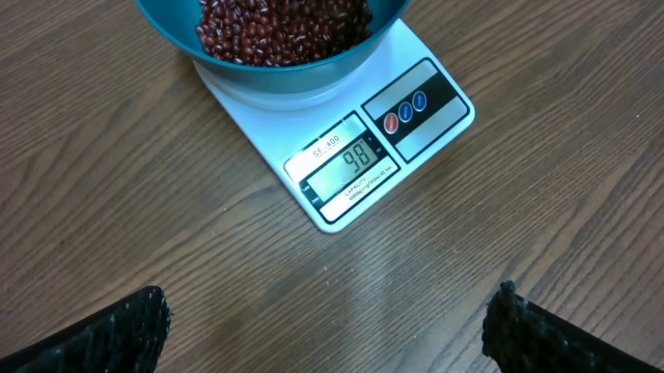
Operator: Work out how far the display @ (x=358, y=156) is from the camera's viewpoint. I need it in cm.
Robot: Its depth is about 25 centimetres.
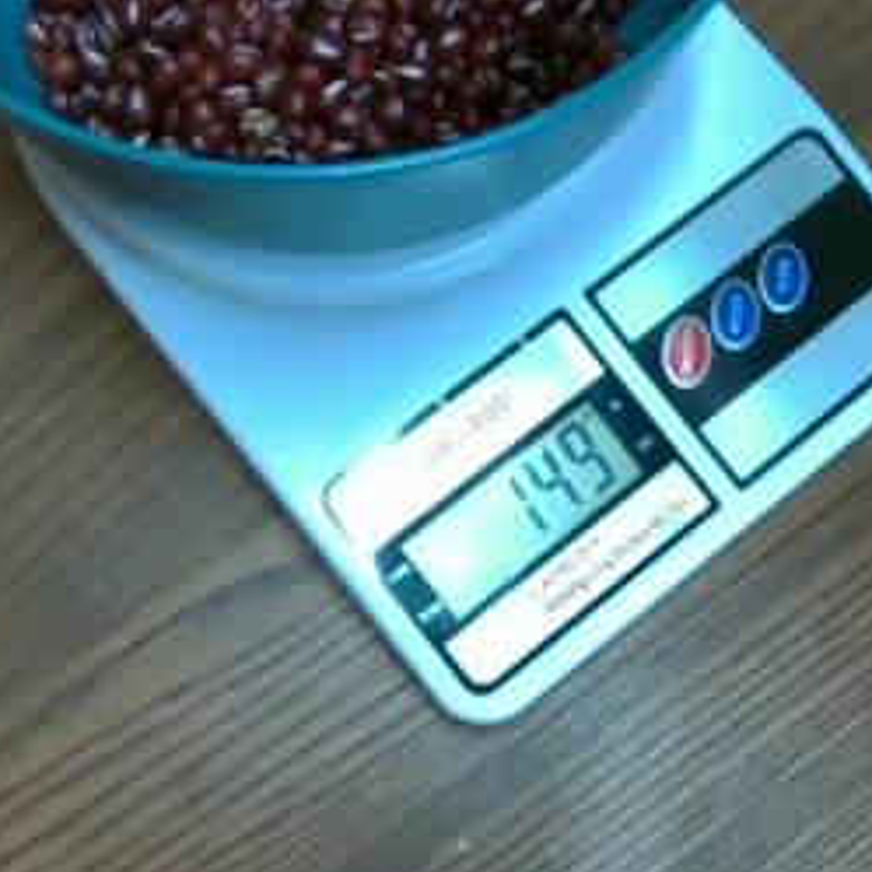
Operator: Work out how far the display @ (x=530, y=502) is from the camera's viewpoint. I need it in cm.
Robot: Its depth is about 24 centimetres.
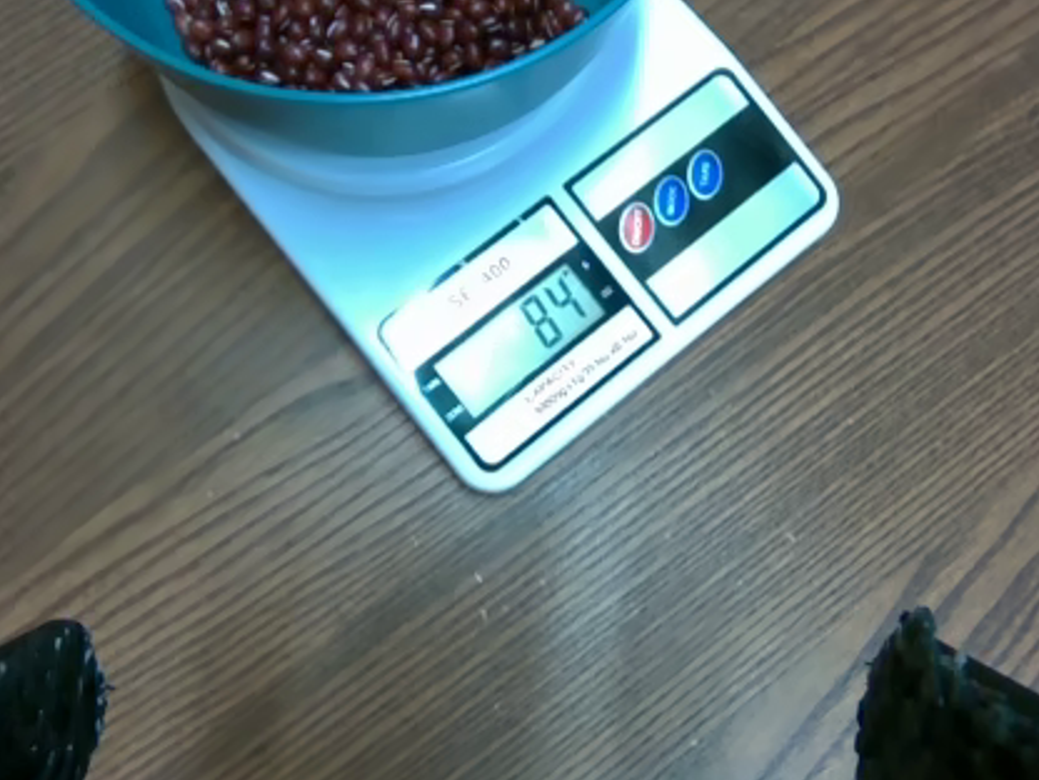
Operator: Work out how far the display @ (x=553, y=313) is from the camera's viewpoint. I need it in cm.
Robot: Its depth is about 25 centimetres.
